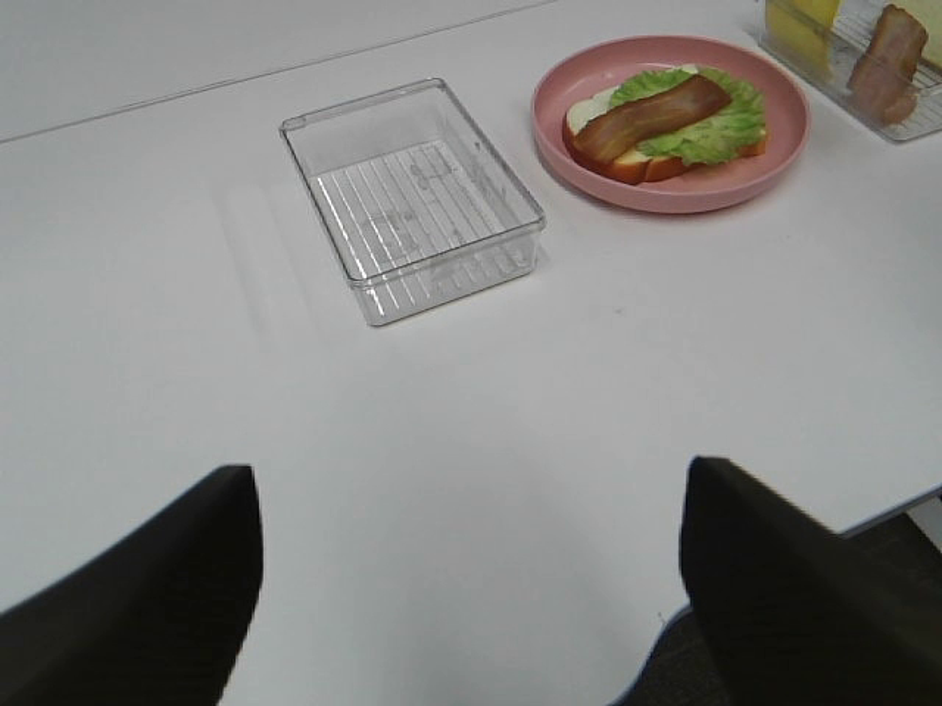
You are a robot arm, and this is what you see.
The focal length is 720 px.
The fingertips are 24.4 centimetres off the tabletop.
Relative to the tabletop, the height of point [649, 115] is 3.7 centimetres.
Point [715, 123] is 2.8 centimetres above the tabletop.
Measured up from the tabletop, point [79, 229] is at 0.0 centimetres.
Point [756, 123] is 2.9 centimetres above the tabletop.
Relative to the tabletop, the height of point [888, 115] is 1.6 centimetres.
